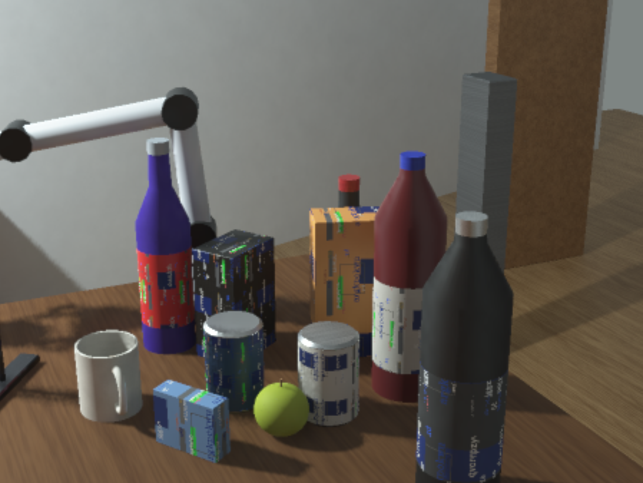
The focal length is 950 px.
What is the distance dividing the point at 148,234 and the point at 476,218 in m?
0.52

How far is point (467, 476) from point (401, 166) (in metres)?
0.37

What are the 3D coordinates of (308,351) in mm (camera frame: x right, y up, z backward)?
(-15, -130, -1119)

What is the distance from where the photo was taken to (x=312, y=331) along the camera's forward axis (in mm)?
1144

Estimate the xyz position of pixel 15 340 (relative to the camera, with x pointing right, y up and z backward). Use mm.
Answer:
(-451, -146, -1367)

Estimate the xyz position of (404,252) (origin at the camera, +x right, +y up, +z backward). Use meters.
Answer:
(0.099, -0.014, -1.139)

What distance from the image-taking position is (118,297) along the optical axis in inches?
59.78

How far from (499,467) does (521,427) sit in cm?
17.2

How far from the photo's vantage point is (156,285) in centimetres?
129.2

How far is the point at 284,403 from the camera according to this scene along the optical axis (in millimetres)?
1098

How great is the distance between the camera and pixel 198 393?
1.08 metres

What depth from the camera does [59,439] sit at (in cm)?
111.5

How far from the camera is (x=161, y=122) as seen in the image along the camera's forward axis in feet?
4.36

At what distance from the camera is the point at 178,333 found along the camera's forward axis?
1321 millimetres

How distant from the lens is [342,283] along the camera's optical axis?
1282 mm
